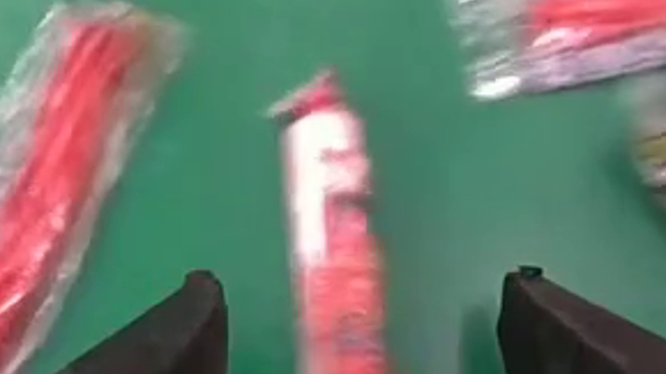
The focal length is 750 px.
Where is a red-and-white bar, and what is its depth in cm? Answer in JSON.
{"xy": [337, 271], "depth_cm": 11.5}
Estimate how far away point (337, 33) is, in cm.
14.4
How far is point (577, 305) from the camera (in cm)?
9.2
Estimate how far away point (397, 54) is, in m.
0.141
